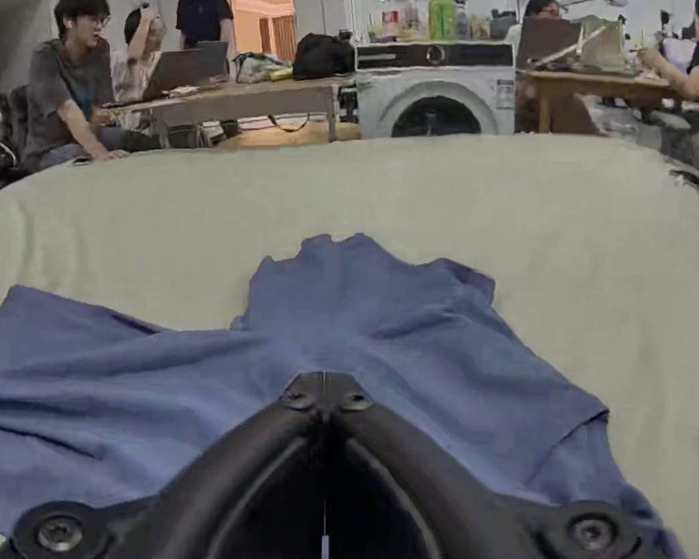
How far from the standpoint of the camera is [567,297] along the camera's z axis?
364 mm

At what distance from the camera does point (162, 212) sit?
0.627 m

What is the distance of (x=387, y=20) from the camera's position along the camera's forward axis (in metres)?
1.431

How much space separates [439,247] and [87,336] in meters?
0.418

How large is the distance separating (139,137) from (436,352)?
5.451ft

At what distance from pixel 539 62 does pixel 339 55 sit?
29.12 inches

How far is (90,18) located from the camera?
1.046 m

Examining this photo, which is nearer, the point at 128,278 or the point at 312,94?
the point at 128,278

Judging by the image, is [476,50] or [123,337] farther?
[476,50]

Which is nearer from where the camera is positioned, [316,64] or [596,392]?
[596,392]

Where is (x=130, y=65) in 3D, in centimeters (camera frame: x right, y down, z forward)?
(-113.7, -106.9, 154.5)

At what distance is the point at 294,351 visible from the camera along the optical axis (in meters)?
0.323

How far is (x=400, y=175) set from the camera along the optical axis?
73.3 cm

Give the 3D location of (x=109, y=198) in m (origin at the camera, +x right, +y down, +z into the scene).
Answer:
(-0.527, -0.161, 0.720)

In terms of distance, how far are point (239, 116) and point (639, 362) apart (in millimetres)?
1454

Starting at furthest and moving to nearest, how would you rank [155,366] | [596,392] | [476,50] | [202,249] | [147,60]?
[147,60], [476,50], [202,249], [155,366], [596,392]

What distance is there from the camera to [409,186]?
0.680m

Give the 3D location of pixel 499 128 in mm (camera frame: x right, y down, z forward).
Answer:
(566, -536, 1275)

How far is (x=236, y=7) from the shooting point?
16.581 feet

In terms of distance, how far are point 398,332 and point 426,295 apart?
0.060 m

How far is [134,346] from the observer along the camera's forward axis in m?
0.310

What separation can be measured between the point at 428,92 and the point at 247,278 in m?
1.117

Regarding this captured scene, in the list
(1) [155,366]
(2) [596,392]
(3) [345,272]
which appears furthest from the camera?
(3) [345,272]
